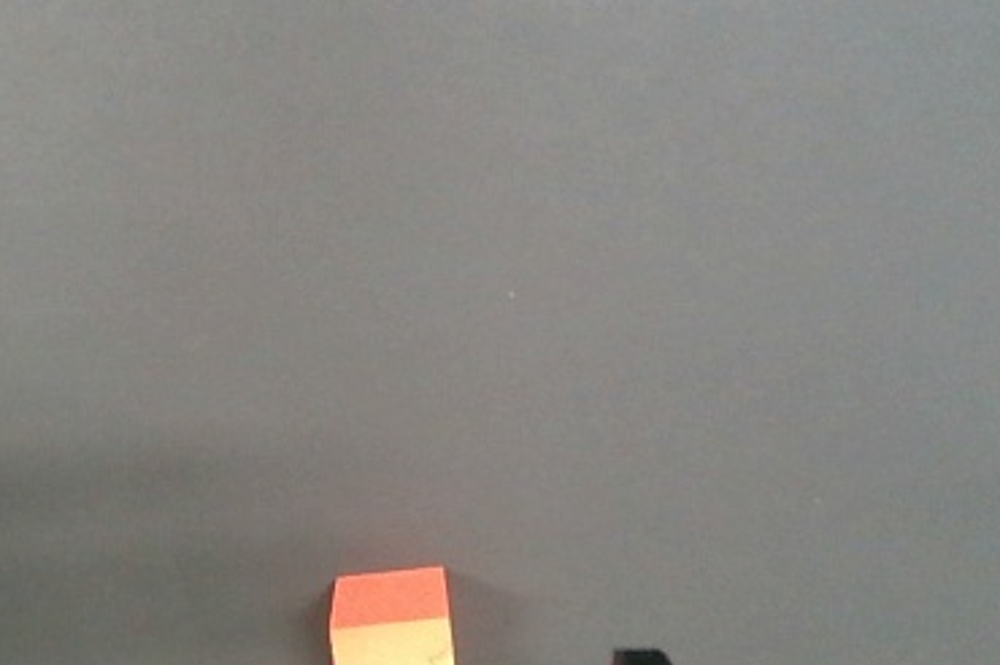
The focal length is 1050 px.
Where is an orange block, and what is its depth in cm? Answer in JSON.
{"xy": [390, 636], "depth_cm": 53.2}
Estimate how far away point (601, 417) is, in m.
0.56
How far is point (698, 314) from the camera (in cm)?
55.1
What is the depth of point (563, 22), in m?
0.53
